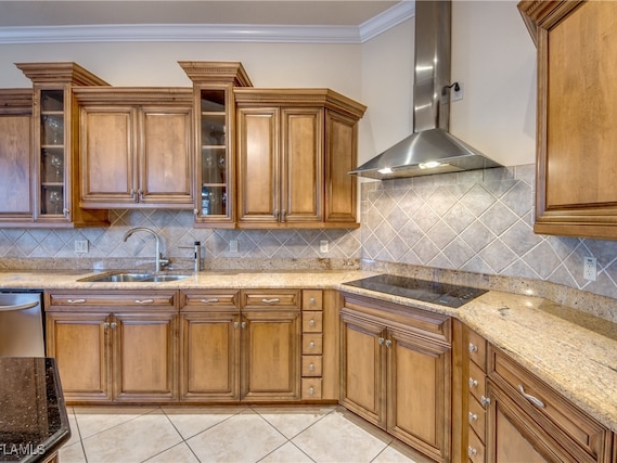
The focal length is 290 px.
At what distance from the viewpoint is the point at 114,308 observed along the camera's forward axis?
6.81 ft

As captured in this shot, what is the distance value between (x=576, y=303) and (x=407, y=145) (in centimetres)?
126

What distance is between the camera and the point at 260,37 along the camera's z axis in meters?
2.66

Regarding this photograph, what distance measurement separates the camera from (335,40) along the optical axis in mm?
2629

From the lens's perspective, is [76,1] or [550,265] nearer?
[550,265]

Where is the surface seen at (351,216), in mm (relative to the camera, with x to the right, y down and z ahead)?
(388, -135, 2541)

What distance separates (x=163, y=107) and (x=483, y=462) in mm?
3028

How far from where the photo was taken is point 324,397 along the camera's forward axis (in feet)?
6.85

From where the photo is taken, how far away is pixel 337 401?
2100 millimetres

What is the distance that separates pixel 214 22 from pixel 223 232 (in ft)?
6.18

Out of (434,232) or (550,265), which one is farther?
(434,232)

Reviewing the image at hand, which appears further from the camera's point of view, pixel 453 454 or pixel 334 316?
pixel 334 316

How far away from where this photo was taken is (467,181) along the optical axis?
77.4 inches

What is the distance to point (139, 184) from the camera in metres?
2.39

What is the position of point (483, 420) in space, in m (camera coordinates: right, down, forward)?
(0.80, 0.86, 1.29)

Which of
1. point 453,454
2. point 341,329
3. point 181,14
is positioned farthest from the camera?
point 181,14

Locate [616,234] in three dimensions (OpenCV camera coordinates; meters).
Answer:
(1.06, 0.01, 0.95)

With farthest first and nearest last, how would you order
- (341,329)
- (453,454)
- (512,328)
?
(341,329), (453,454), (512,328)

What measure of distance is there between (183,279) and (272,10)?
2.32m

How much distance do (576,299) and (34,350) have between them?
343cm

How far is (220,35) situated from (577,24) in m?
2.63

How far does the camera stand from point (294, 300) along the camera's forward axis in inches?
81.7

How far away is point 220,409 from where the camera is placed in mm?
2132
